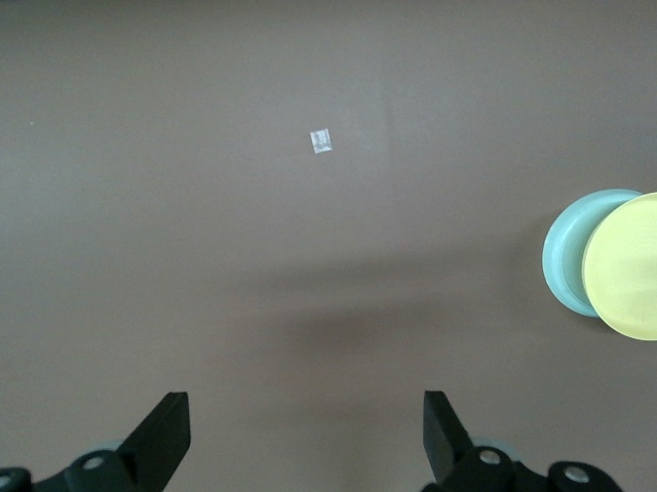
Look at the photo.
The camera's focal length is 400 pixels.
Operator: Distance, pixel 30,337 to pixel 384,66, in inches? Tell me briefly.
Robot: Roughly 27.1 inches.
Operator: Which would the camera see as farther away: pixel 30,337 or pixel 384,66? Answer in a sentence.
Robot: Pixel 30,337 is the farther one.
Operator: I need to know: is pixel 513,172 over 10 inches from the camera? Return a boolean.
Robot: True
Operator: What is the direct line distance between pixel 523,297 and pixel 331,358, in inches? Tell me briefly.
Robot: About 11.6 inches.
